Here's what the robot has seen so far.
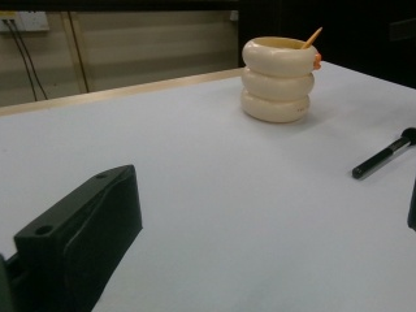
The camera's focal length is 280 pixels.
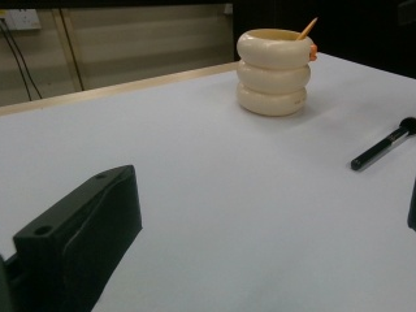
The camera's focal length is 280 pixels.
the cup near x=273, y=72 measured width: 10cm
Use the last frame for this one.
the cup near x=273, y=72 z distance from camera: 35cm
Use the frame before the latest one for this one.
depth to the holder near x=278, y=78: 36cm
